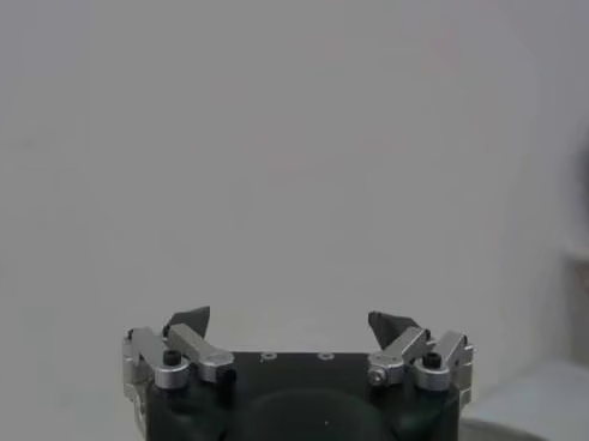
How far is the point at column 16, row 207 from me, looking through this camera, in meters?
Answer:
Approximately 0.460 meters
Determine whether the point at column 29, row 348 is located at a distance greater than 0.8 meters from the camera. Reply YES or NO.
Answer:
NO
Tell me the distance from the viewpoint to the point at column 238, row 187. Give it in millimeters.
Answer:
Approximately 567 millimeters
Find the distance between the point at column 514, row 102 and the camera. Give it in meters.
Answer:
Approximately 0.770 meters
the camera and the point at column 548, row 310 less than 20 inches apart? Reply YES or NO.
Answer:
NO
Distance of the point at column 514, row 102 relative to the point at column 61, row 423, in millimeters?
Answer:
Approximately 911 millimeters
